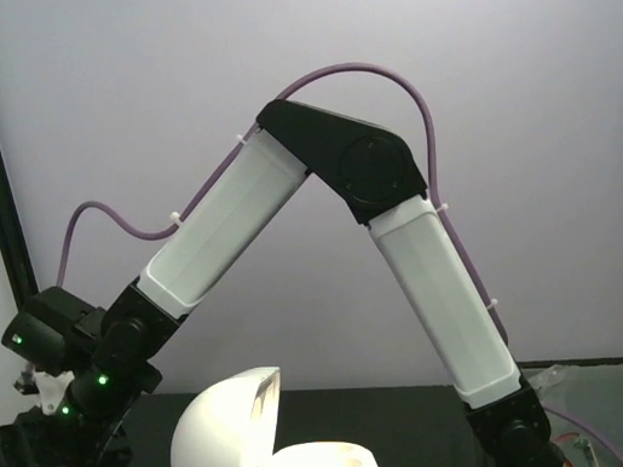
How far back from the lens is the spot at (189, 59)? 78.4 centimetres
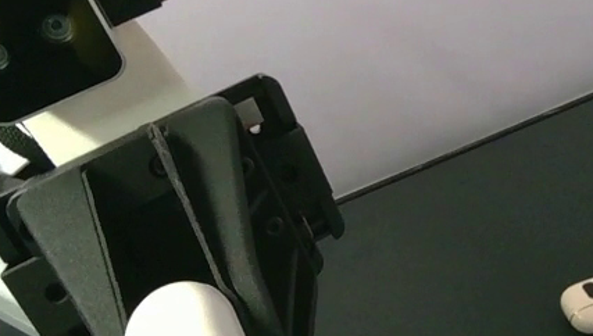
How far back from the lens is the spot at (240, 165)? 16.7 centimetres
